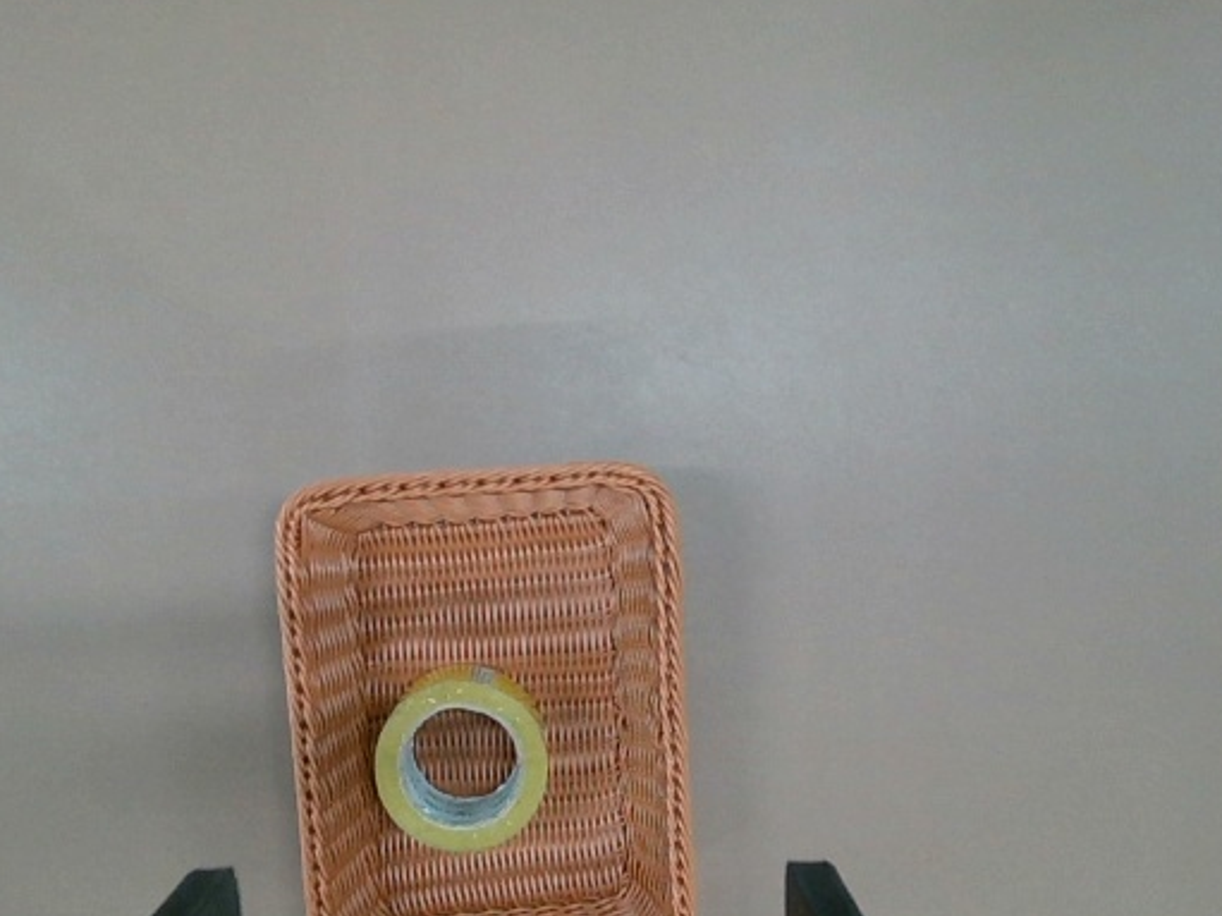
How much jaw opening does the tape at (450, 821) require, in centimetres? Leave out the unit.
10.8
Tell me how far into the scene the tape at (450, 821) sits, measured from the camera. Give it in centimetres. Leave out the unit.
60.4
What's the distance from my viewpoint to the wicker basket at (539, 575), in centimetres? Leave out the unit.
62.0
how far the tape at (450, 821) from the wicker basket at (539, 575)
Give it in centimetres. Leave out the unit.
17.1
